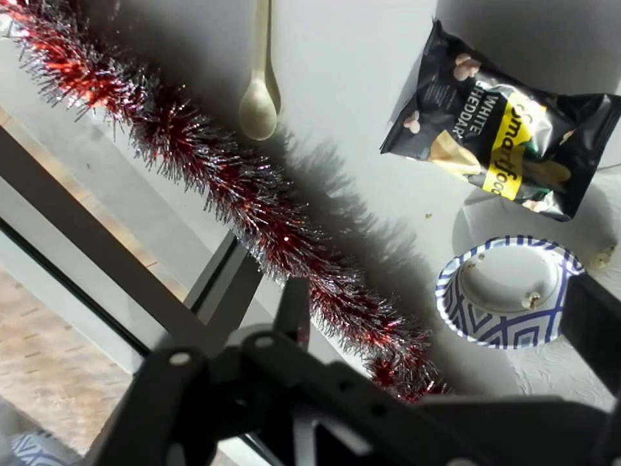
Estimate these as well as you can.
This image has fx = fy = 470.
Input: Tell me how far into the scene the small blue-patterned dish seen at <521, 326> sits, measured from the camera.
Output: 499 mm
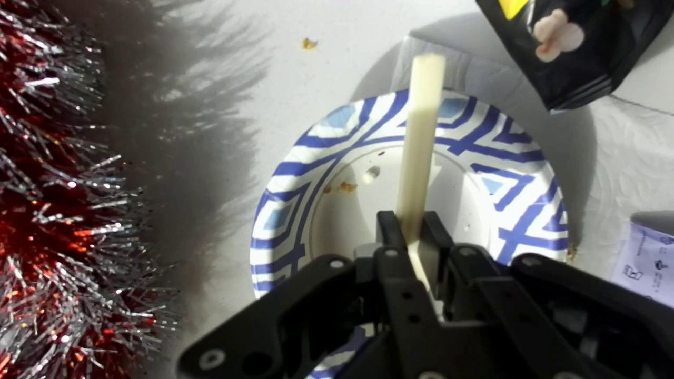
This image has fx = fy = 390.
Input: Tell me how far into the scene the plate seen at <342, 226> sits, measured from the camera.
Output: 207 mm
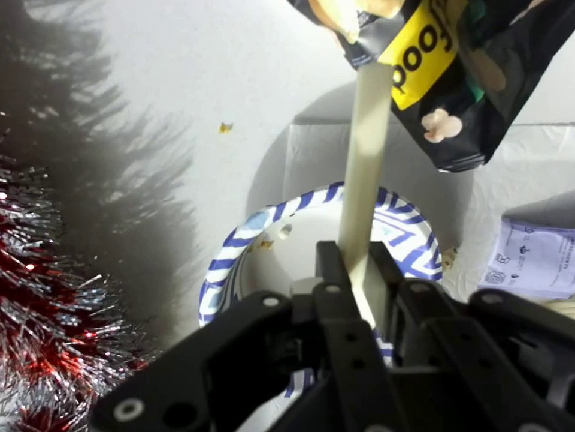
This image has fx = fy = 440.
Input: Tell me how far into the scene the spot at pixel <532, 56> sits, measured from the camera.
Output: 216 mm
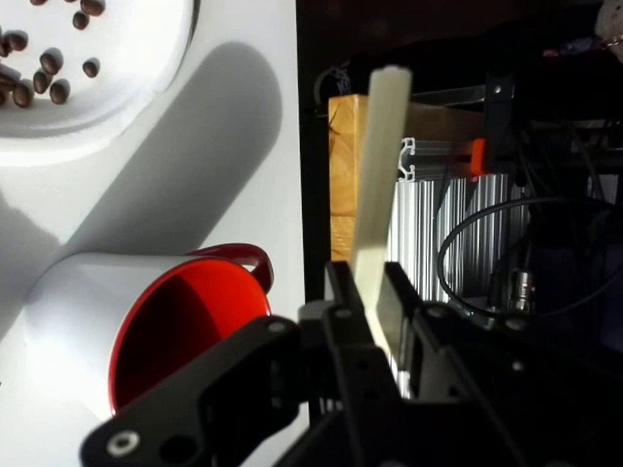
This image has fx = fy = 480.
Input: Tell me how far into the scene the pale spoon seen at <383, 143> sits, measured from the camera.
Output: 146 mm
